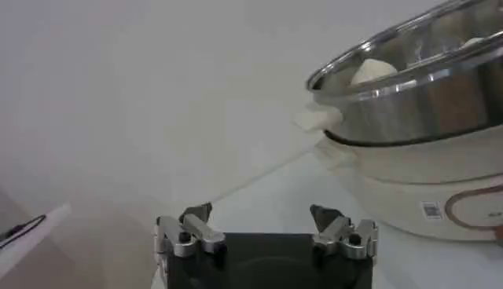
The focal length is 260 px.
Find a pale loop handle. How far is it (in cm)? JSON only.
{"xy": [318, 116], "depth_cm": 30.8}
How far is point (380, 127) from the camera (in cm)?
26.7
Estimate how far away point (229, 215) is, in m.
0.62
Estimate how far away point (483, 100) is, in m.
0.21
